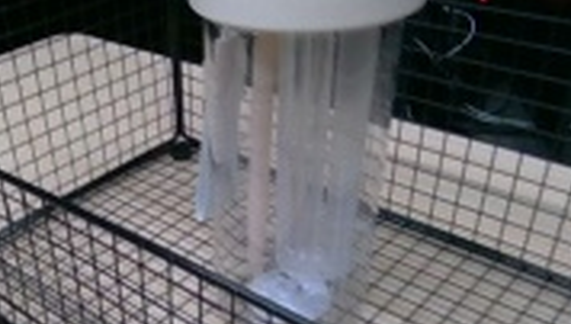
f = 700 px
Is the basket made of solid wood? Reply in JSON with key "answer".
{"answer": "no"}
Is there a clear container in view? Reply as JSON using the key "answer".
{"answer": "yes"}
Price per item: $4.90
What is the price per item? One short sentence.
The price per item is $4.90.
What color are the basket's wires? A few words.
Black or very dark
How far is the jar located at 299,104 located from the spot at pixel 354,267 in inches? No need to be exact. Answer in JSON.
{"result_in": 3}
